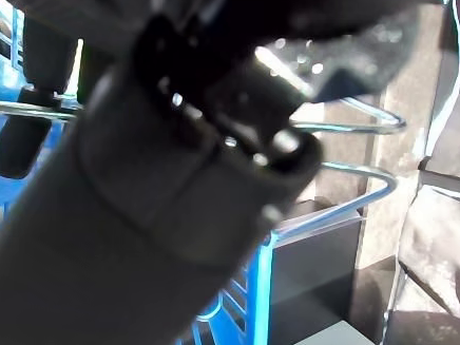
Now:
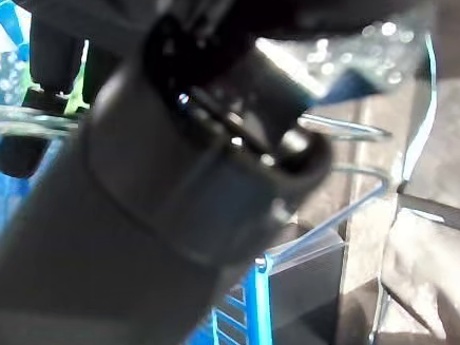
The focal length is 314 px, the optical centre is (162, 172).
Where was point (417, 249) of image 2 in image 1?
[437, 226]
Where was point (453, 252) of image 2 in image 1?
out of view
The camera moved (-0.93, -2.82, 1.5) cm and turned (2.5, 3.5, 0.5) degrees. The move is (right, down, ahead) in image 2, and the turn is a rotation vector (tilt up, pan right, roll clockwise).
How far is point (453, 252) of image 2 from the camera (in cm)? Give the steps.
Match in image 1: out of view, so can't triangulate
Depth ≈ 71.1 cm
